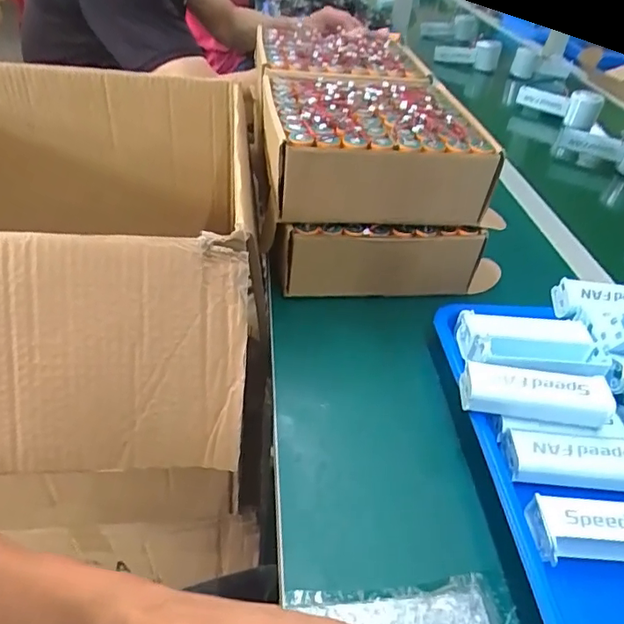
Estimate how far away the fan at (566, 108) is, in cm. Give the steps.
Opposite edges: (518, 91), (599, 115)
Physical size ≈ 15.7 cm
Apparent size = √((599 − 518)² + (115 − 91)²) = 84 px
Focal length ≈ 520 px
Depth = focal length × physical size ÷ apparent size = 520 × 15.7 ÷ 84 = 97.2 cm
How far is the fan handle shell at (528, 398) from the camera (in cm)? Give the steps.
Opposite edges: (459, 388), (616, 405)
Physical size ≈ 11.7 cm
Apparent size = √((616 − 459)² + (405 − 388)²) = 158 px
Depth = focal length × physical size ÷ apparent size = 520 × 11.7 ÷ 158 = 38.5 cm
